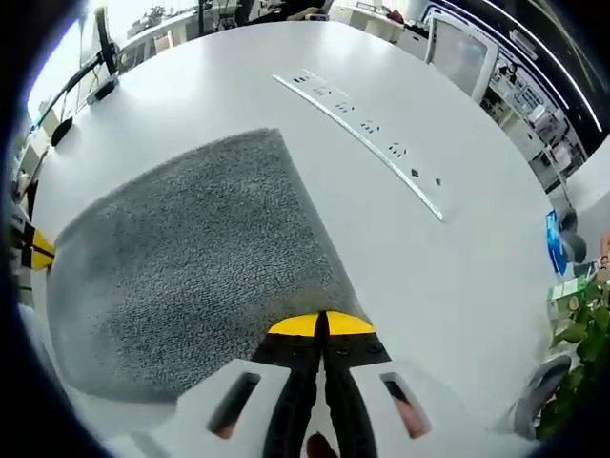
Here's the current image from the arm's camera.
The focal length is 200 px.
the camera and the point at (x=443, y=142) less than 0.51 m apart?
yes
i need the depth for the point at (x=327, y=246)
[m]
The camera is 0.137 m from the point at (x=327, y=246).
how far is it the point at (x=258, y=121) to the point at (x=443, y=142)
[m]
My estimate is 0.251 m.
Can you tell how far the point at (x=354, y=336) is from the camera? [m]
It's about 0.080 m away.
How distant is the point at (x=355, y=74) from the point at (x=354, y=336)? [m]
About 0.364 m, straight-line.
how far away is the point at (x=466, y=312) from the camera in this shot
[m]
I'd estimate 0.138 m.
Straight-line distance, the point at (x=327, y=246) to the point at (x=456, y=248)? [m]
That's roughly 0.134 m.
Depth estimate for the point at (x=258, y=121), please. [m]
Maybe 0.185 m.
